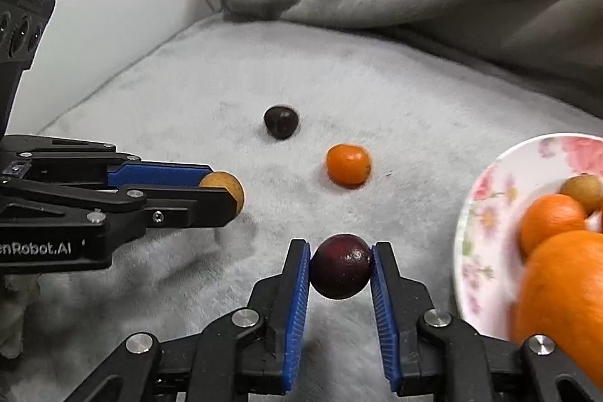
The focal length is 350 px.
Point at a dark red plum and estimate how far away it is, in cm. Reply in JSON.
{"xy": [340, 266], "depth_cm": 11.4}
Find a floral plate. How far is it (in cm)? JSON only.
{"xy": [502, 175], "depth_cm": 17.0}
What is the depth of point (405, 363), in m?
0.07
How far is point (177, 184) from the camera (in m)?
0.17
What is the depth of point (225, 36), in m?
0.37
